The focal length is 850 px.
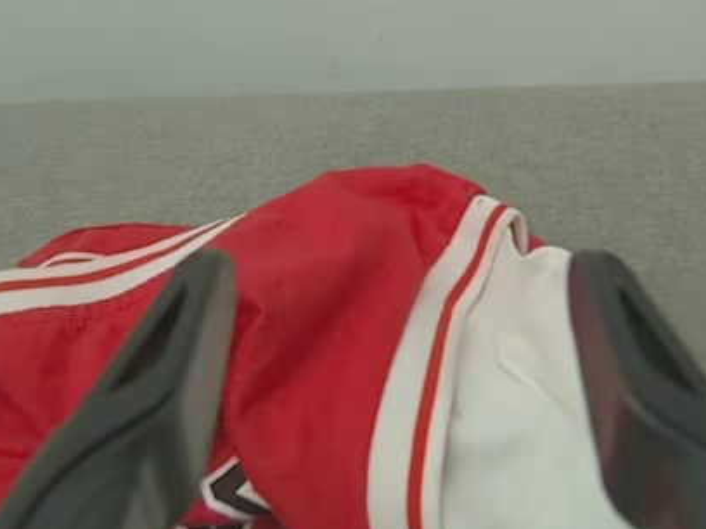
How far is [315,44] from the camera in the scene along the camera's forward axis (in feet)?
2.09

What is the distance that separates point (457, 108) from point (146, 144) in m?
0.17

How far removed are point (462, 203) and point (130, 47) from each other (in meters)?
0.46

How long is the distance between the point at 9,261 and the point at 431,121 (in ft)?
0.69

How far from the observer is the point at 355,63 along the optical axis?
64.1 cm

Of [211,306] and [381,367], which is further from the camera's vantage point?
[381,367]

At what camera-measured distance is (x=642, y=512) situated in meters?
0.08

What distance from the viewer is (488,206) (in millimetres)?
270

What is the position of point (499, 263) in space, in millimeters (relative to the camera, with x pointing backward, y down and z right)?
(-259, -1, 45)

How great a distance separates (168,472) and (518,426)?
0.476 feet

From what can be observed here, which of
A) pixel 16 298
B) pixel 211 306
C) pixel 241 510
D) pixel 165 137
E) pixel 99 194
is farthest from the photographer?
pixel 165 137

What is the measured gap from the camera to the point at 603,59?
613mm

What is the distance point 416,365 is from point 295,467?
1.65 inches

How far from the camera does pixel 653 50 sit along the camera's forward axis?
60.5 centimetres

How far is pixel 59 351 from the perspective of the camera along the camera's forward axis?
23.8 centimetres

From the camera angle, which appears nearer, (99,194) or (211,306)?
(211,306)

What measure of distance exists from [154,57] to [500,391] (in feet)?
1.70

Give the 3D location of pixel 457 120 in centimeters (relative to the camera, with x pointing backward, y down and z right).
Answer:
(-43.3, -7.6, 5.4)

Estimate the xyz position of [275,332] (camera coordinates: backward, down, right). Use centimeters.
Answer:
(-21.6, 1.7, -1.9)

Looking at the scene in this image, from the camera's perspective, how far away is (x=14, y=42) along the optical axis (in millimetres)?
667

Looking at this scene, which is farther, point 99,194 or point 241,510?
point 99,194

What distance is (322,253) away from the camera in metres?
0.23

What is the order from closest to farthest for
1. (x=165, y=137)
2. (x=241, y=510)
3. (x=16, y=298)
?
(x=241, y=510) → (x=16, y=298) → (x=165, y=137)
